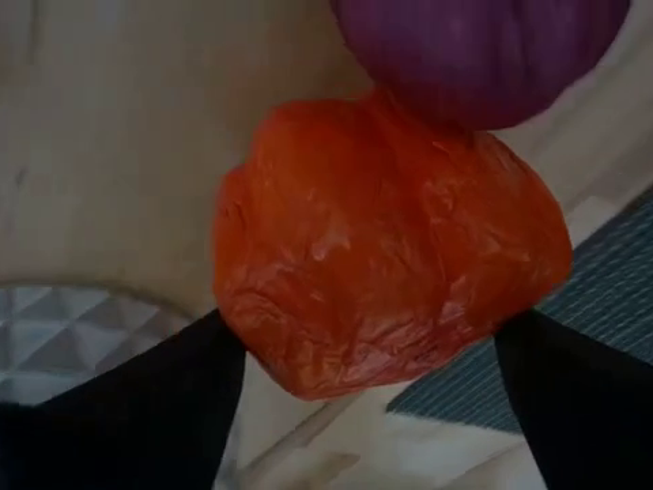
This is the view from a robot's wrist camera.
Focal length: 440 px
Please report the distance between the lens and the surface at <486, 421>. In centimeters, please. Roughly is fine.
Roughly 24 cm.
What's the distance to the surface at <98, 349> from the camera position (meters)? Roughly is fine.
Looks like 0.13 m.
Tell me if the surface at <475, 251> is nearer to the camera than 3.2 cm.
no
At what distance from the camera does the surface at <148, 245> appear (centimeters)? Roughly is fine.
It's 14 cm away.
